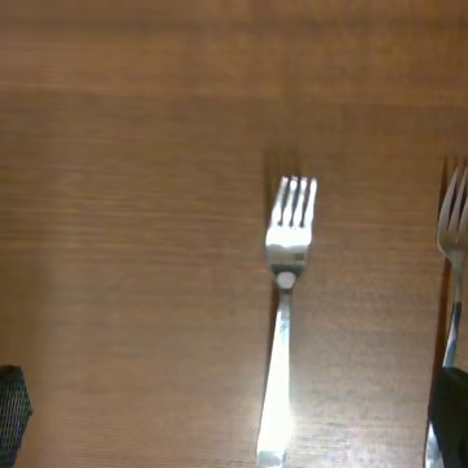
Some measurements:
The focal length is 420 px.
Q: Is the gripper to the left of the shiny fork handle at pixel column 276, row 416 in the image?
A: Yes
Q: Would the hand remain short of the shiny fork handle at pixel column 276, row 416 following a 2.4 inches forward move along its axis?
A: Yes
